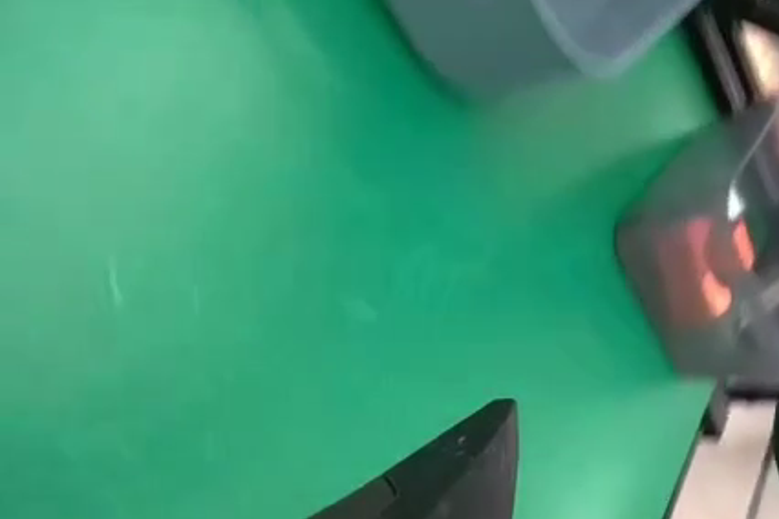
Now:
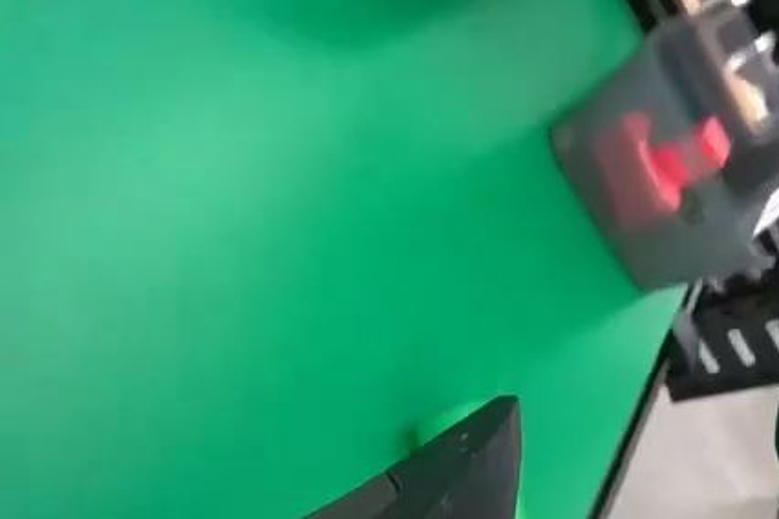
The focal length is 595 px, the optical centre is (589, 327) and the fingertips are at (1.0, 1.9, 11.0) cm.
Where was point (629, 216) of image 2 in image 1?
[681, 315]
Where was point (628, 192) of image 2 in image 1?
[681, 293]
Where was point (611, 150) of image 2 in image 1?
[671, 255]
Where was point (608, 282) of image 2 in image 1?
[653, 370]
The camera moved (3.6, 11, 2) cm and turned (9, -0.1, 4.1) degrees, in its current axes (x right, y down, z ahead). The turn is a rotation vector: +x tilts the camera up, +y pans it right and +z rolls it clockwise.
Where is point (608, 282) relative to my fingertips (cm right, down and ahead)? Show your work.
Match in image 1: (653, 370)
Lens distortion: small
Without the rotation = (653, 370) rotated by (-9, 0.1, -4.1) degrees = (662, 461)
Parallax in y = 461 − 282 = 179 px
Pixels from centre = 461 − 327 = 134 px
Depth = (focal length × move down − pixels from centre × move ahead) / parallax = (595 × 11 − 134 × 2) / 179 = (6545 − 268) / 179 = 6277 / 179 = 35.1 cm
Right of the camera = (x − centre x) × depth / focal length = (608 − 589) × 35.1 / 595 = 1.1 cm
Down from the camera = (y − centre y) × depth / focal length = (282 − 327) × 35.1 / 595 = -2.7 cm
Offset = (right, down, depth) − fingertips = (1.1, -2.7, 35.1) − (1.0, 1.9, 11.0) = (0.1, -4.6, 24.1) cm
Would the fingertips close on that exact spot? no
